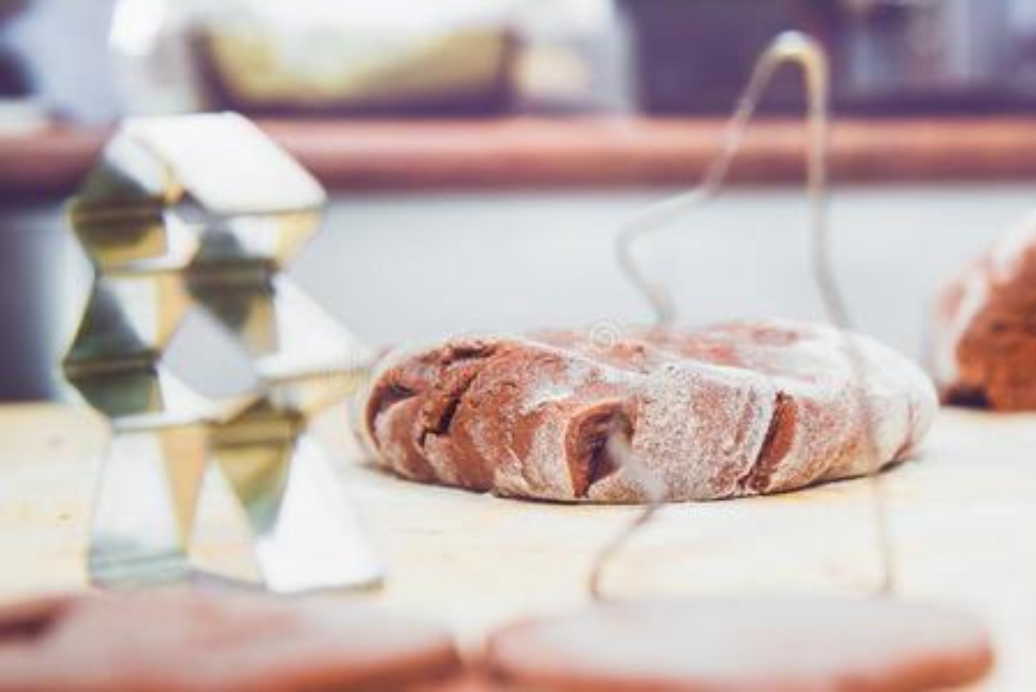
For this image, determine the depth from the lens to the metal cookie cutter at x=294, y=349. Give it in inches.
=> Roughly 14.9 inches.
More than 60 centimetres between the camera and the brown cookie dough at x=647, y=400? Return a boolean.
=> false
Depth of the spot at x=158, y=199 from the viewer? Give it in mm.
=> 389 millimetres, roughly.
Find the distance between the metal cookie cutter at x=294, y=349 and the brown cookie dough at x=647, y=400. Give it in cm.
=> I'd say 8.5 centimetres.
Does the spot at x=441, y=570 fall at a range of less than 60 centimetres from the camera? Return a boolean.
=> true
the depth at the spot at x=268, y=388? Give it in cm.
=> I'd estimate 37.8 centimetres.
